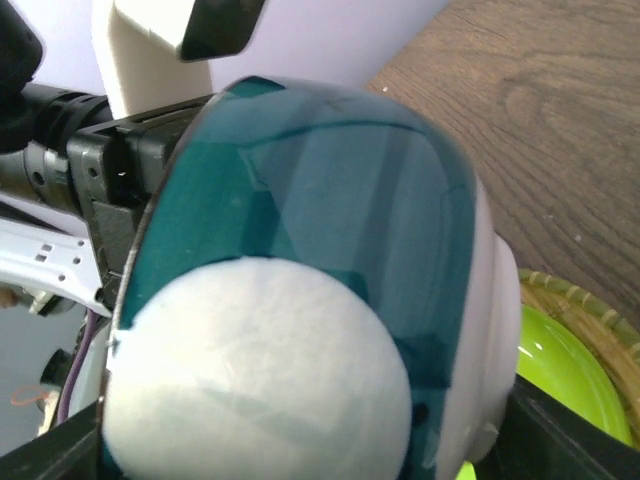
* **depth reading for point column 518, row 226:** 11 inches
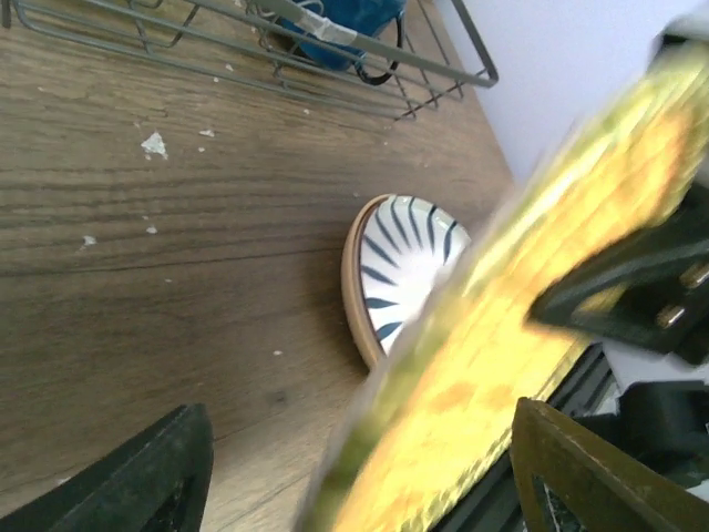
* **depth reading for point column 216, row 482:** 8 inches
